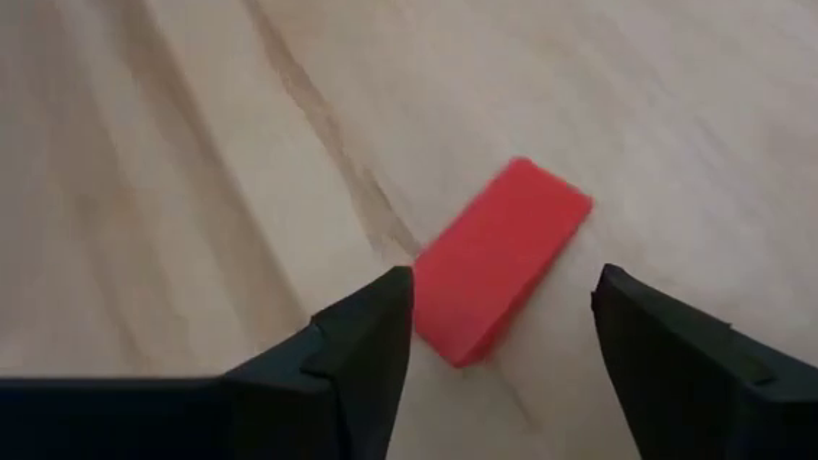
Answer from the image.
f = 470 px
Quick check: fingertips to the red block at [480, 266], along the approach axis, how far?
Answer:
About 2.5 cm along the axis.
